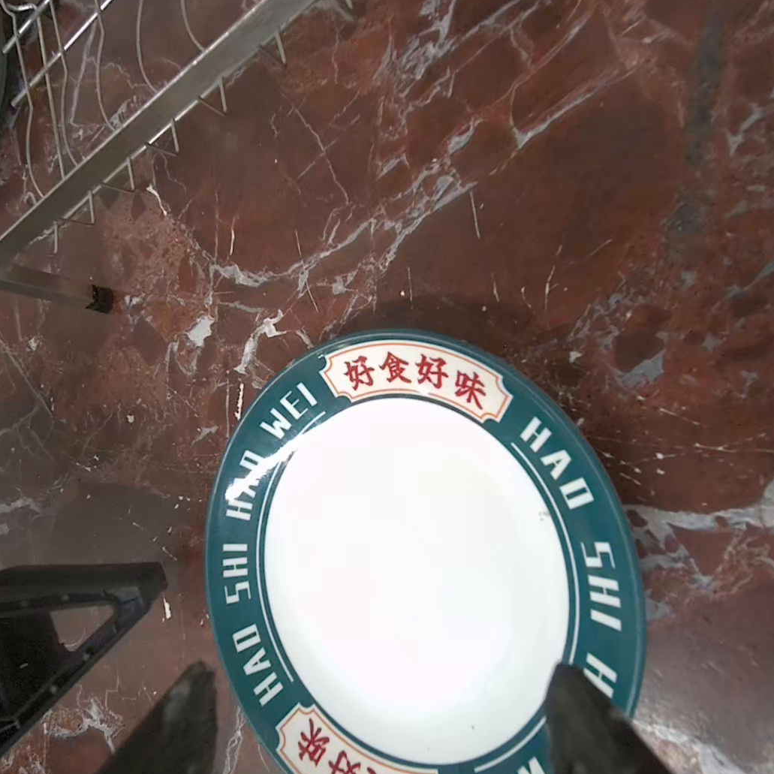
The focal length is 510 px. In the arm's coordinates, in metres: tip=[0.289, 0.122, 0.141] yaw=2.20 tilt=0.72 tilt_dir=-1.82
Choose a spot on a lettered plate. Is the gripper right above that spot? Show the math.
Lettered plate: at (421, 564)
Spot straight below the gripper: (525, 547)
Error right in the picture ≈ -0.047 m
Error up in the picture ≈ -0.012 m
Picture right, in the arm's axes = (cos(yaw), sin(yaw)) = (cos(2.20), sin(2.20)) = (-0.589, 0.808)
Picture up, in the arm's axes = (-sin(yaw), cos(yaw)) = (-0.808, -0.589)
Move = error right × picture right + error up × picture up = -0.047 × (-0.589, 0.808) + (-0.012) × (-0.808, -0.589) = (0.037, -0.031) m
Goal = tip + move = (0.289, 0.122) + (0.037, -0.031) = (0.326, 0.091) m
Length of the move = √(0.037² + (-0.031)²) = 0.048 m
Lined up (within 0.02 m)? 0.048 ≥ 0.02, so no
